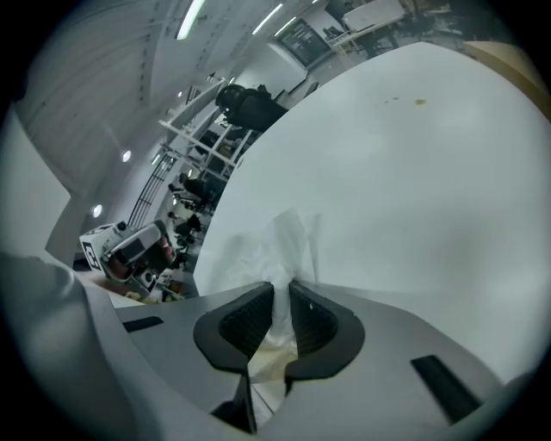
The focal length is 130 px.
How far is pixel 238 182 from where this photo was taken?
0.446 m

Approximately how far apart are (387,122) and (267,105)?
0.885 meters

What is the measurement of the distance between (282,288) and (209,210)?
13.509ft

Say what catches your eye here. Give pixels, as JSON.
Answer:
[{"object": "crumpled white tissue", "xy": [285, 245]}]

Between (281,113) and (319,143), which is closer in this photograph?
(319,143)

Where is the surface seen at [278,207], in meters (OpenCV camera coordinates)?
(-0.005, -0.018, 0.192)

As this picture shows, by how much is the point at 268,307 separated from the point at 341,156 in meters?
0.172

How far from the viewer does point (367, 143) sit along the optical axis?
112mm

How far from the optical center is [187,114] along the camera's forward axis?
1.648m

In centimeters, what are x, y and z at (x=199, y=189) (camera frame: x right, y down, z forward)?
(-224.0, -81.4, 315.0)

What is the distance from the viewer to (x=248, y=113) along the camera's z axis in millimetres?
746

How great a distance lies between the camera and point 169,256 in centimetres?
18.5

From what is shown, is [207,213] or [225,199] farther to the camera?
[207,213]

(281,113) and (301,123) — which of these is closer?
(301,123)

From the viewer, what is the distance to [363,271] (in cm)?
8.0

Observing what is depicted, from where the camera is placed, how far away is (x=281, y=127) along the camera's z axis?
1.143 feet

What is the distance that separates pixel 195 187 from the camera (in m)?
3.078

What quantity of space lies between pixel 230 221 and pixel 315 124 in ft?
0.995
